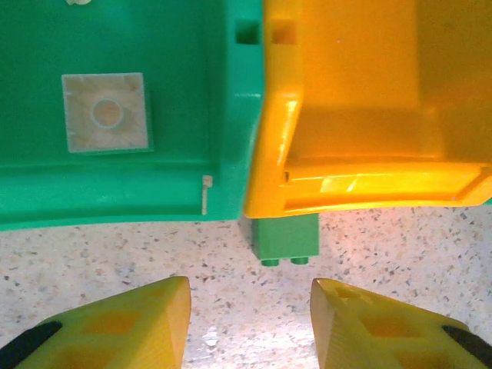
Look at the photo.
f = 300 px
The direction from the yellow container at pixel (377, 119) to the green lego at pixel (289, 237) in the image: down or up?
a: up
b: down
b

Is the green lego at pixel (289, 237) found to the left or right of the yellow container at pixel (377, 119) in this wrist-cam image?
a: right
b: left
b

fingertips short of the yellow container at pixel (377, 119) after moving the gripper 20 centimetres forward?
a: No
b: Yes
a

